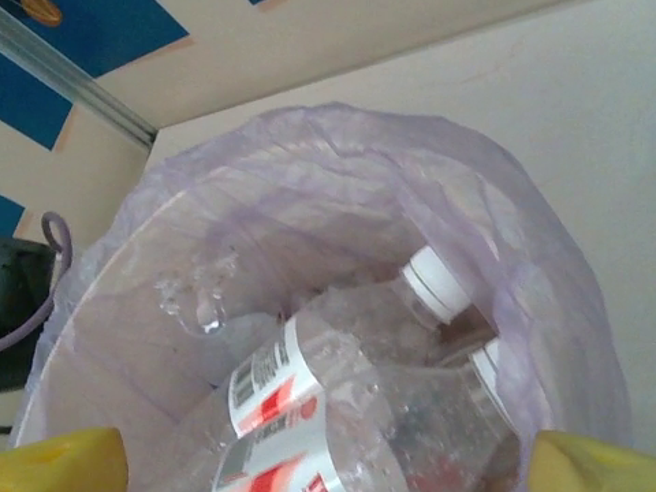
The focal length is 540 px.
Q: how far away is the surface at (634, 477) from the lilac bag near (336, 140)
A: 6.8 inches.
Q: Depth of the surface at (58, 6) from the viewer?
A: 30.9 inches.
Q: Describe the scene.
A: A round bin lined with a thin, pale purple bag holds clear bottles with white caps and red-and-white labels. Two yellow gripper fingertips show at the bottom corners. Behind the bin are a pale surface and a cream-coloured area with blue patches.
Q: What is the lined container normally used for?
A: It is normally used for collecting rubbish.
Q: How far away does the lilac bag near (336, 140) sit from the point where this was shot?
A: 8.8 inches.
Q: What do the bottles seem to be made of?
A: They seem to be made of clear plastic.
Q: For this image, determine the depth of the surface at (401, 295).
A: 10.1 inches.
